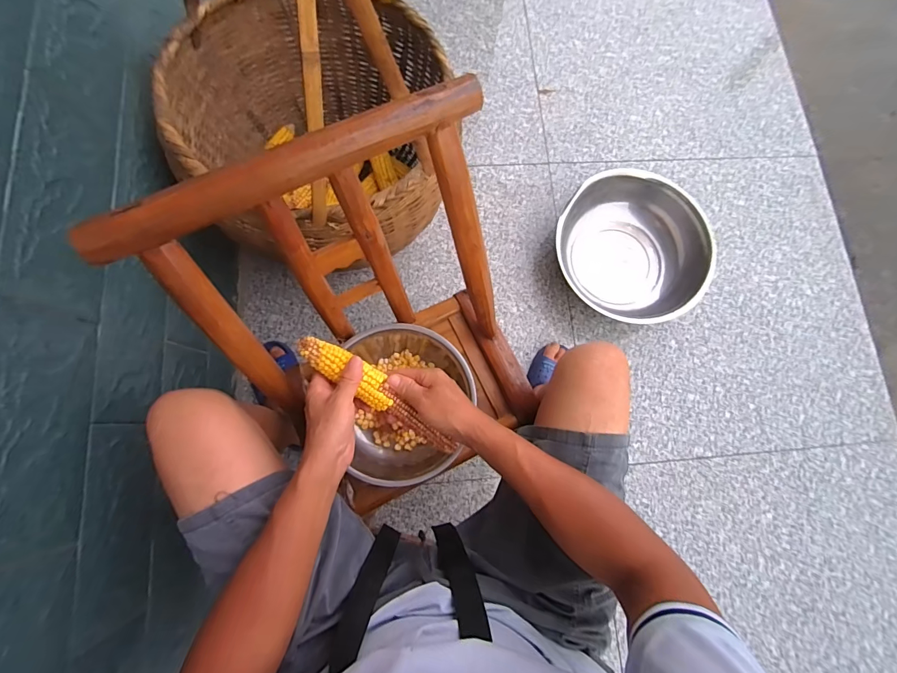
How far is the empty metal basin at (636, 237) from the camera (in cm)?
98.4
